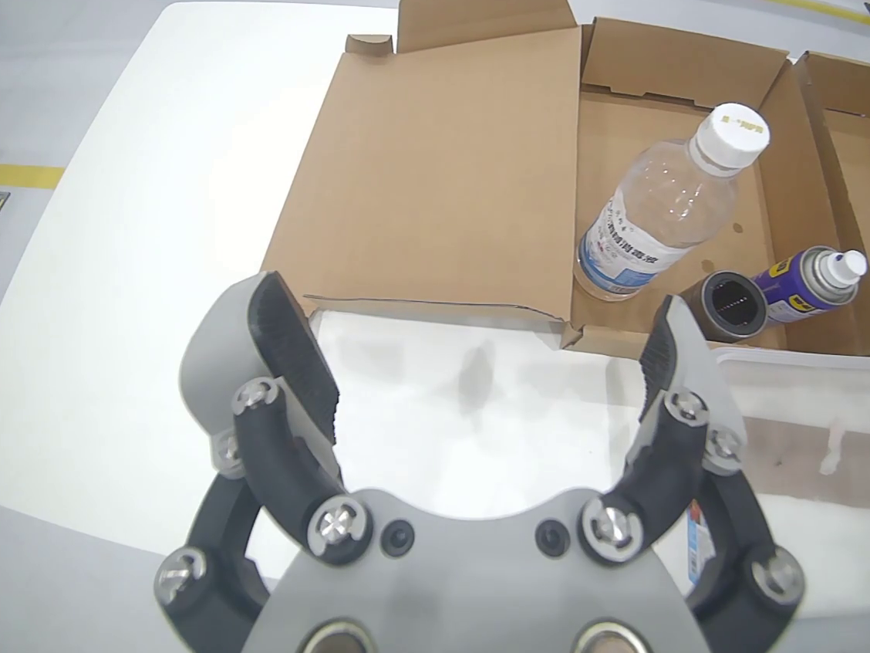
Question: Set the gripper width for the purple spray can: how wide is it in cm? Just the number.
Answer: 4.3

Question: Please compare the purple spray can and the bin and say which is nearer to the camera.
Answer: purple spray can

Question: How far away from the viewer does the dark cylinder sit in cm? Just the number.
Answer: 27.2

